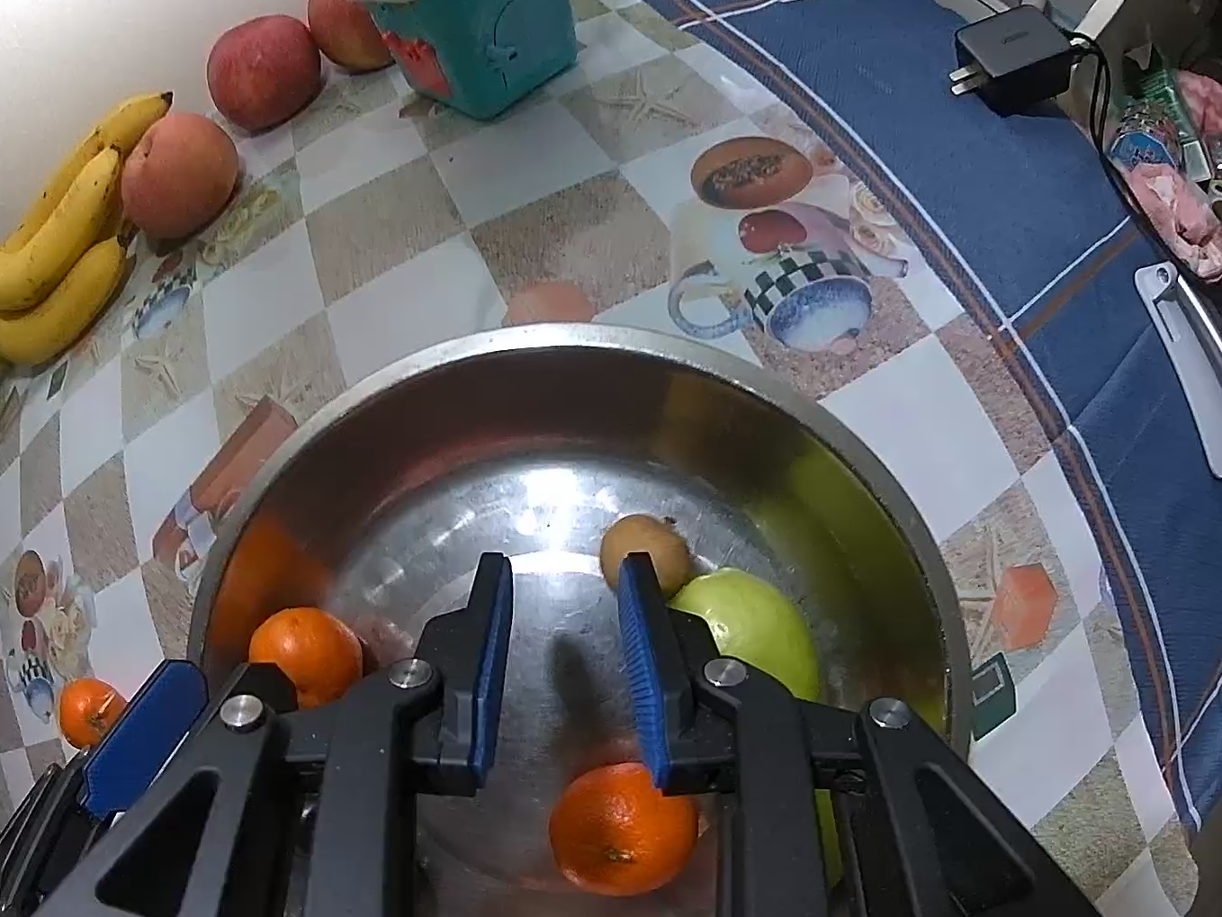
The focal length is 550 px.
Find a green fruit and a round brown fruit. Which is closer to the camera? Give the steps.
Green fruit: pixel (754, 624), depth ≈ 11.9 cm
Round brown fruit: pixel (634, 534), depth ≈ 14.5 cm
Depths: 11.9 < 14.5
Answer: green fruit
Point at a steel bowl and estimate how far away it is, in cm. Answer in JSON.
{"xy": [509, 440], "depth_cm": 17.0}
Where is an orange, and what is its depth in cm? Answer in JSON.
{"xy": [619, 839], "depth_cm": 10.7}
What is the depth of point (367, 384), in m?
0.158
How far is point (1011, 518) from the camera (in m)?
0.139
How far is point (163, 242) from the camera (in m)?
0.260
